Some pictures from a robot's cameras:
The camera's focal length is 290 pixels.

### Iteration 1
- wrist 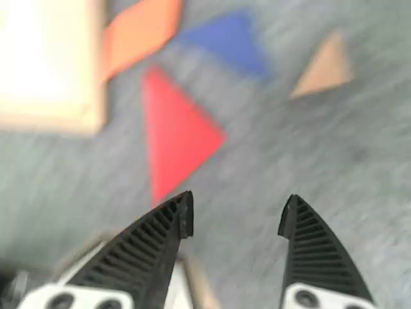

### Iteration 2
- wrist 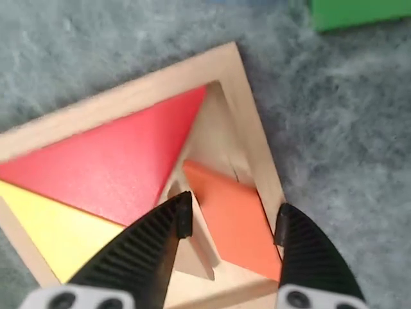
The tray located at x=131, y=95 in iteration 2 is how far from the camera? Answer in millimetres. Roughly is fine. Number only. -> 104
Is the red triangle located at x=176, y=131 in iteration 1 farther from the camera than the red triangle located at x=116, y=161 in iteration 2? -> yes
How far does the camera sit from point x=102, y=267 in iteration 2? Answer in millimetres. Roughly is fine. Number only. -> 83
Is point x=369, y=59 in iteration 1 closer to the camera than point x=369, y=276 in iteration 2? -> no
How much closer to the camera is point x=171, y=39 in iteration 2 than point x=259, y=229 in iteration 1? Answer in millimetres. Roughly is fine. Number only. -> 121
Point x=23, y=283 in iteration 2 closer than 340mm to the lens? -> yes
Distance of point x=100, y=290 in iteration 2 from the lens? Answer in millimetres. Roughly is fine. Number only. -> 74
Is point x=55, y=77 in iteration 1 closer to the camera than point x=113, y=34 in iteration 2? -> no
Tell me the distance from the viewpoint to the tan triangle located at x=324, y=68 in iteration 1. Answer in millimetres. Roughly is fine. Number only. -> 182
